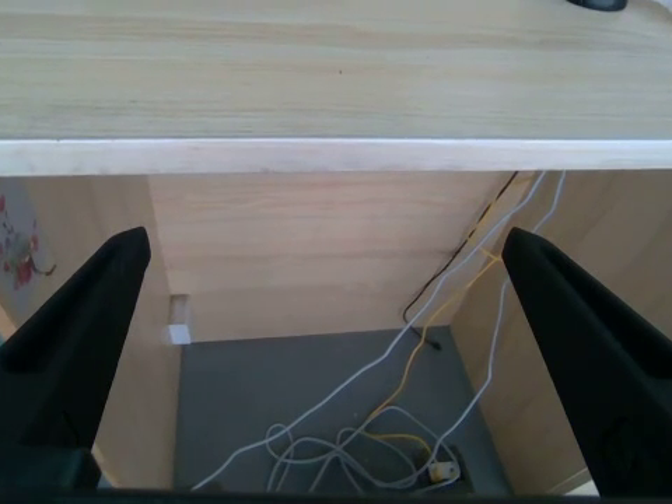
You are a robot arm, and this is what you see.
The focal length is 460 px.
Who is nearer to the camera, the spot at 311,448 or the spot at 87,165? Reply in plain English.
It's the spot at 87,165.
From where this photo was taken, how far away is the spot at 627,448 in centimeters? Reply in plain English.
8.9 centimetres, roughly.
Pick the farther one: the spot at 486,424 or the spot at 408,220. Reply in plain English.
The spot at 486,424 sits farther back.
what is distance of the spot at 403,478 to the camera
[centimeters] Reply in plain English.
103.0 centimetres or so.
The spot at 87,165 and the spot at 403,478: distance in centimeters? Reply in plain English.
Around 104.3 centimetres, point to point.
